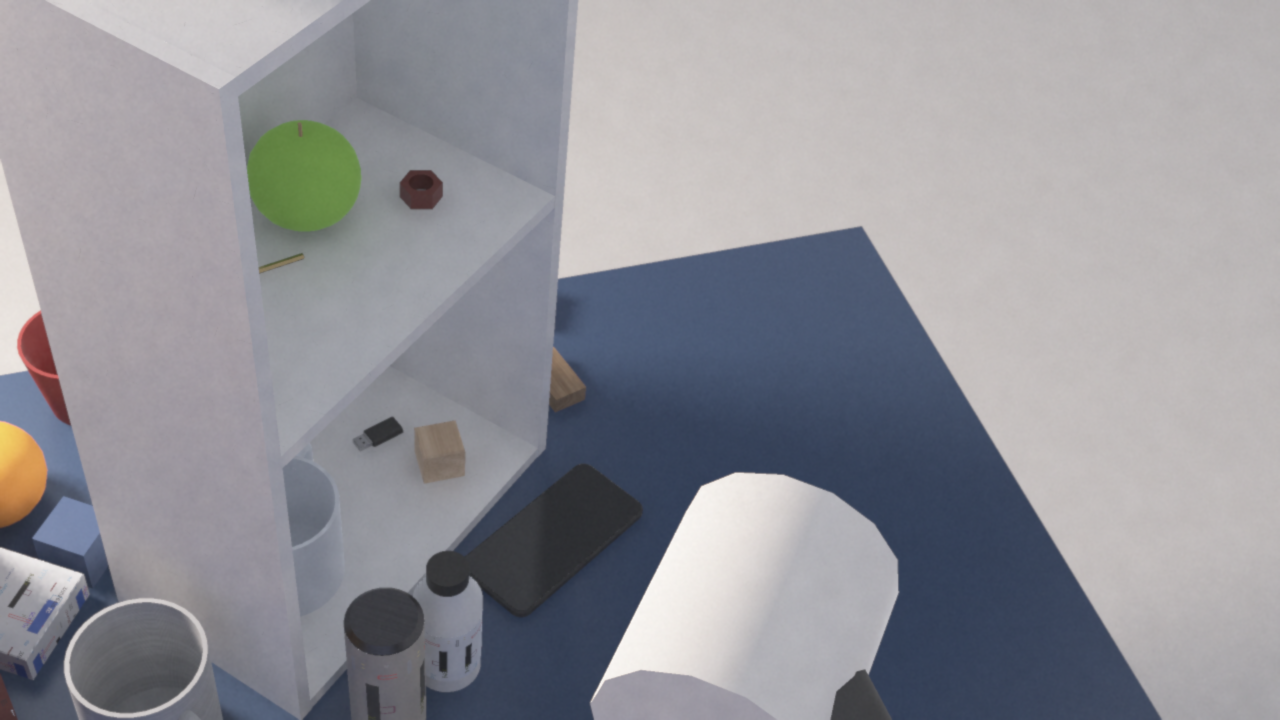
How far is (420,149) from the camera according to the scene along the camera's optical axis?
1142mm

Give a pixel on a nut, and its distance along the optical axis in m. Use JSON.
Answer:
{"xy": [421, 182], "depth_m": 1.110}

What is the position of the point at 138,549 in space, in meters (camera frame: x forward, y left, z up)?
(1.122, 0.351, -0.133)

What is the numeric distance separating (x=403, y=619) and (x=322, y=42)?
0.398 meters

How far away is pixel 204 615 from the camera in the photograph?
113.0cm

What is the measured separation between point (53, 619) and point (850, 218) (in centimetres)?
163.5

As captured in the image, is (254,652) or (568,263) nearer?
(254,652)

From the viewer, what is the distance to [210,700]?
1076 millimetres

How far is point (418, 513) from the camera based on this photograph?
1272 mm

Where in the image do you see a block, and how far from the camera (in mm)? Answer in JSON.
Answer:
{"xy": [72, 540], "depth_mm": 1188}

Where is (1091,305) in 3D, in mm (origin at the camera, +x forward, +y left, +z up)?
(2462, -694, 84)

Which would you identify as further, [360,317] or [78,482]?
[78,482]

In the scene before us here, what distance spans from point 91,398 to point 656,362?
0.545 metres

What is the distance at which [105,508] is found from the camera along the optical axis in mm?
1109

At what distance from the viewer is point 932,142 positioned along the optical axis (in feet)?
8.844

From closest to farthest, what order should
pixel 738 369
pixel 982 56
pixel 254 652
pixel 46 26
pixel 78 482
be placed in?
pixel 46 26 < pixel 254 652 < pixel 78 482 < pixel 738 369 < pixel 982 56

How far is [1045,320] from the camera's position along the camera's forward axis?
95.70 inches

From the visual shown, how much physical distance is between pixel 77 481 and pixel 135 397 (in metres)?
0.340

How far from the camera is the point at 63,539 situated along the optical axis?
3.898ft
